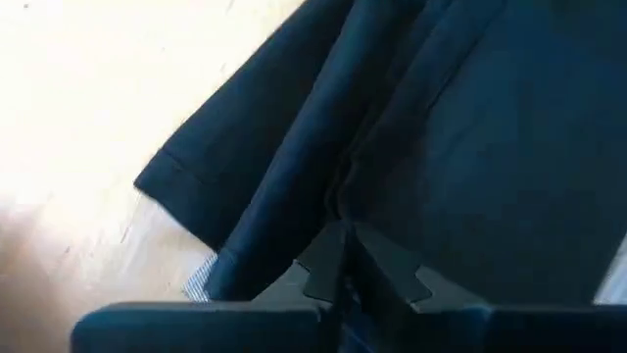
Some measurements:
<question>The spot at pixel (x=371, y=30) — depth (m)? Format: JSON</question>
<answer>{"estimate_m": 0.114}</answer>
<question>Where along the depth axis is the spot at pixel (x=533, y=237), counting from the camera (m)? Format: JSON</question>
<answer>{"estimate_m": 0.124}</answer>
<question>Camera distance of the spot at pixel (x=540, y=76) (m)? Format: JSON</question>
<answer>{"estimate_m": 0.126}</answer>
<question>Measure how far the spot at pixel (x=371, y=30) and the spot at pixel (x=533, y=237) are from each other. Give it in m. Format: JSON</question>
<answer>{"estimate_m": 0.101}</answer>
